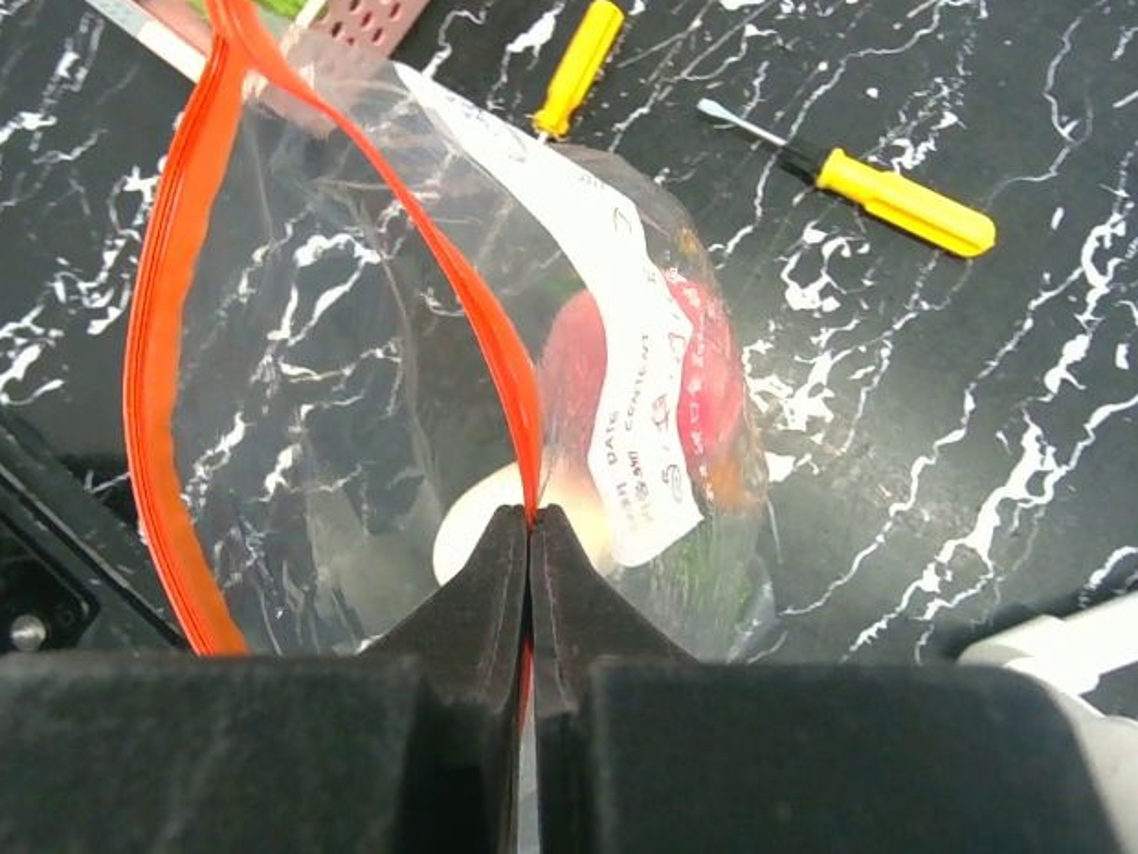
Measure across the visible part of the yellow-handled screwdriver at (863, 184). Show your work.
True size: about 15.0 cm
Opposite edges: (697, 105), (992, 245)
Size in pixels = sqrt((992 - 697)^2 + (245 - 105)^2) = 327 px
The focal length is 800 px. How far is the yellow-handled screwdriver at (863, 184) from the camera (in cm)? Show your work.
Depth = focal length * true size / size in pixels = 800 * 15.0 / 327 = 36.7 cm
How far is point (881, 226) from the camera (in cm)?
37.6
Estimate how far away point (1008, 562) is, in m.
0.362
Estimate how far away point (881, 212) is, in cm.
36.8
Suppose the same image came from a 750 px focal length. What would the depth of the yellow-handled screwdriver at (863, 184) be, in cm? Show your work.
Depth = focal length * true size / size in pixels = 750 * 15.0 / 327 = 34.4 cm
